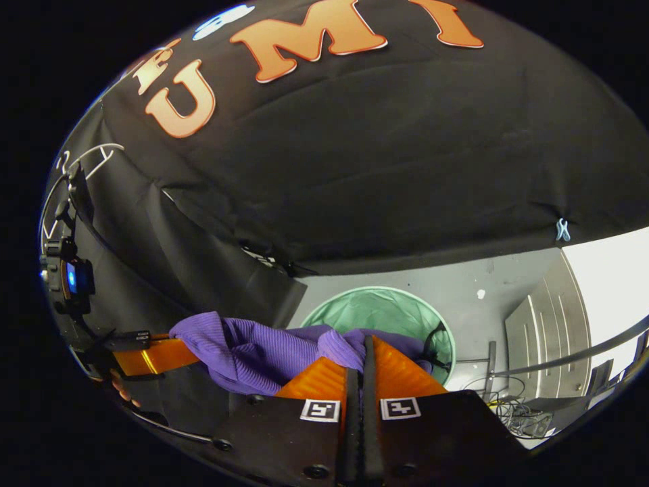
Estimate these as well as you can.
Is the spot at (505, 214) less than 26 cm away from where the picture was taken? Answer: no
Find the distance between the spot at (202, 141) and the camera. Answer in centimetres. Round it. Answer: 57 cm
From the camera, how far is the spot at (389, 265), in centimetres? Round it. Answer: 96 cm
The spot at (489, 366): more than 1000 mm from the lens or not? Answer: no
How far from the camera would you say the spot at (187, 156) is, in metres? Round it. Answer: 0.61 m
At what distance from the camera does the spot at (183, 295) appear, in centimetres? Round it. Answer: 86 cm
